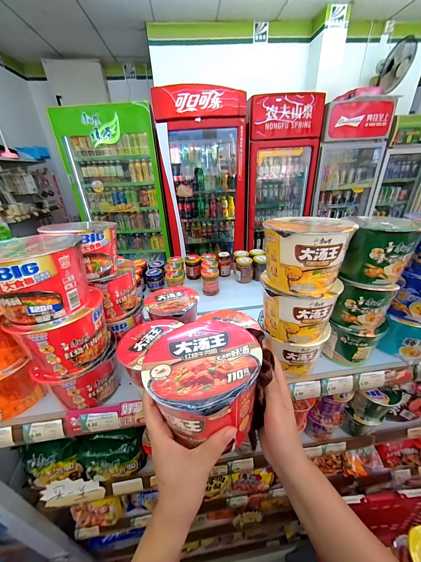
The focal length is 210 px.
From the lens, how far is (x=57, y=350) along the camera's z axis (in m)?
0.34

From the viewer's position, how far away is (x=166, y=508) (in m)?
0.22

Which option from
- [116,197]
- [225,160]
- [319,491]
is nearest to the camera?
[319,491]

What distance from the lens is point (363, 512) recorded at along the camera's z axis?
74.8 centimetres

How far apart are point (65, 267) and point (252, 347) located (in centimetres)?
29.0

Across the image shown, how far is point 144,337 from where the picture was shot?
1.487 ft

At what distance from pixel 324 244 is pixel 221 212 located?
2.22 m

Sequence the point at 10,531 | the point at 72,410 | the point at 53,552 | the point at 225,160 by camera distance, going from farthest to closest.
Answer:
the point at 225,160
the point at 53,552
the point at 10,531
the point at 72,410

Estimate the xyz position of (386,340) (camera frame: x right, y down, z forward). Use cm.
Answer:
(41.2, 13.8, 50.0)

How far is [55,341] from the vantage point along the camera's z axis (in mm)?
331

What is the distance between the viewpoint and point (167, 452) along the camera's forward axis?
0.777ft

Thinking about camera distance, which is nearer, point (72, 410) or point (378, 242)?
point (378, 242)

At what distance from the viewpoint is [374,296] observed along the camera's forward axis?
39.3cm

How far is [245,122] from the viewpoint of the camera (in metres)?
1.89

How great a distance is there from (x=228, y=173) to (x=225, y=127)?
1.234 feet

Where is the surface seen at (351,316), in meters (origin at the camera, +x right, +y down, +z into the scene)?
(0.282, 0.071, 0.429)

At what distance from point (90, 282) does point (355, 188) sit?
2.80 m

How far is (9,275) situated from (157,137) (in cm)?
206.8

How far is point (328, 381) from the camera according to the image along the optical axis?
457 mm

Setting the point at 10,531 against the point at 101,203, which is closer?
the point at 10,531

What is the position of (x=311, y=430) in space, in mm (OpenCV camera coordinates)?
(289, 427, 611)

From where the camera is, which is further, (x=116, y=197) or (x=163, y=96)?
(x=116, y=197)

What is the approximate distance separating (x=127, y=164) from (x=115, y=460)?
2418 mm
